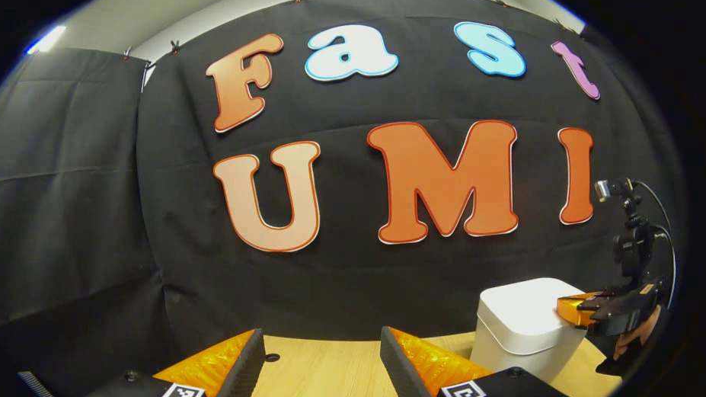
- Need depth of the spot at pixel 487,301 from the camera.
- The depth of the spot at pixel 487,301 is 15.9 inches.
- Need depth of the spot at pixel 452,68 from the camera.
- The depth of the spot at pixel 452,68 is 20.8 inches.
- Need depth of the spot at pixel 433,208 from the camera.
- The depth of the spot at pixel 433,208 is 21.6 inches.
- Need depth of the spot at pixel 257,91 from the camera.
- The depth of the spot at pixel 257,91 is 26.9 inches.
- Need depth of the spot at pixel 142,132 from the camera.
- The depth of the spot at pixel 142,132 is 30.6 inches.
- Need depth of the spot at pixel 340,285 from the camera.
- The depth of the spot at pixel 340,285 is 25.1 inches.
